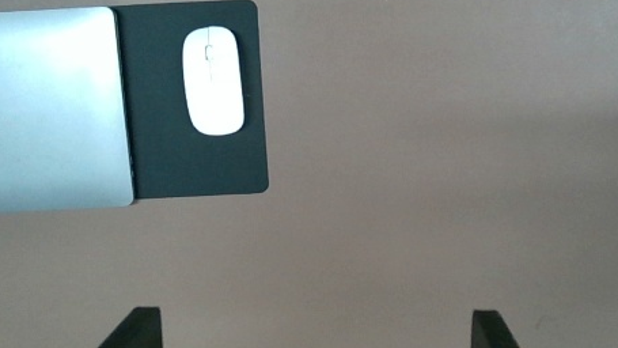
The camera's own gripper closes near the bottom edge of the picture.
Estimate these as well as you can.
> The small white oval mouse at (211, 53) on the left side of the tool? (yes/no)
yes
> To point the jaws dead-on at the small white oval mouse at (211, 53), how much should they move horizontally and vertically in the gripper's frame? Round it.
13 cm left and 12 cm up
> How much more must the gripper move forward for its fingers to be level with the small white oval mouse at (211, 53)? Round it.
39 cm
